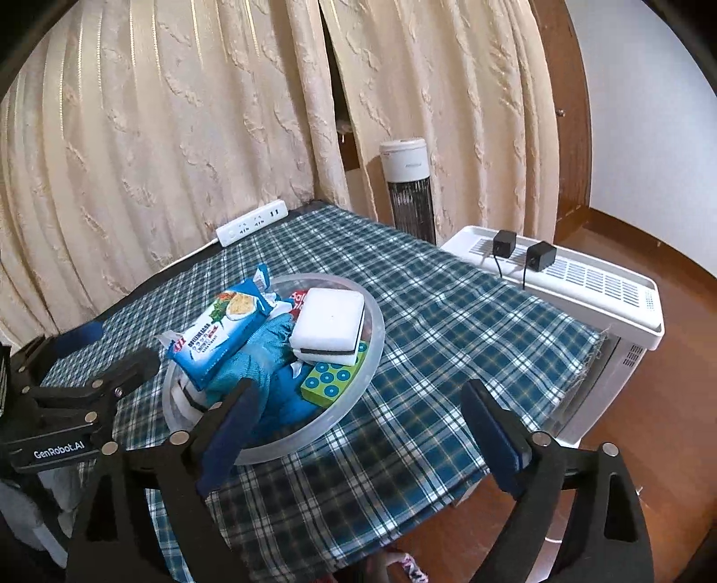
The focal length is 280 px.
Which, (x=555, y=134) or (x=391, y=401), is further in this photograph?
(x=555, y=134)

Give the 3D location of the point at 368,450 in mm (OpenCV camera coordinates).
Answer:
(7, 102, 174)

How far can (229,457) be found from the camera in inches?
2.97

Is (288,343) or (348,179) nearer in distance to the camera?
(288,343)

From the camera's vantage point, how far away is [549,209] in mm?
982

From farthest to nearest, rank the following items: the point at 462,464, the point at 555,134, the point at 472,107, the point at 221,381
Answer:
the point at 555,134 → the point at 472,107 → the point at 221,381 → the point at 462,464

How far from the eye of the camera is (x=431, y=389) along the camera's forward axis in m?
0.202

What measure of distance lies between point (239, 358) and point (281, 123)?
24.23 inches

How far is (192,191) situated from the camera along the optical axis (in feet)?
1.759

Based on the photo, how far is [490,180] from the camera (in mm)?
824

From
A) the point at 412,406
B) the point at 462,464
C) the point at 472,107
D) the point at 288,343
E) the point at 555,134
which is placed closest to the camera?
the point at 462,464

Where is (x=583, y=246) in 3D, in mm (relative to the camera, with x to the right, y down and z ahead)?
(1717, -438, 1559)

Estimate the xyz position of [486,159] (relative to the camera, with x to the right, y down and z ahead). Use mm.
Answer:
(429, -485, 763)

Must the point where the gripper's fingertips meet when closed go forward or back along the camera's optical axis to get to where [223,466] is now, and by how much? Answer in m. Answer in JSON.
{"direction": "back", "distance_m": 0.059}

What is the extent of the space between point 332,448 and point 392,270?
0.746 feet

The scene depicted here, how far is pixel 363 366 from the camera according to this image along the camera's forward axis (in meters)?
0.193

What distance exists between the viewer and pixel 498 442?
0.240 ft

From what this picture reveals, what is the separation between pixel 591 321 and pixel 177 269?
0.906 metres

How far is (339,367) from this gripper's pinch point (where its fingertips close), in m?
0.070

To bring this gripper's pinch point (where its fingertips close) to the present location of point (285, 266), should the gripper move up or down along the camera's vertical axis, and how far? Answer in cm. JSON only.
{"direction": "up", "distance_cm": 9.7}

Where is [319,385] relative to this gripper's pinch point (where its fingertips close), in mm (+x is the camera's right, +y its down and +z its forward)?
(-28, 20, 55)

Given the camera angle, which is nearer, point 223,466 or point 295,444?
point 223,466

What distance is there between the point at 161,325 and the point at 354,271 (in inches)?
13.38

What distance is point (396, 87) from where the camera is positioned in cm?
56.8

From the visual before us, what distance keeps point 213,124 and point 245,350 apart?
586mm

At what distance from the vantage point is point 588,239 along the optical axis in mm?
1618

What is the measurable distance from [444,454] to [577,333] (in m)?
0.165
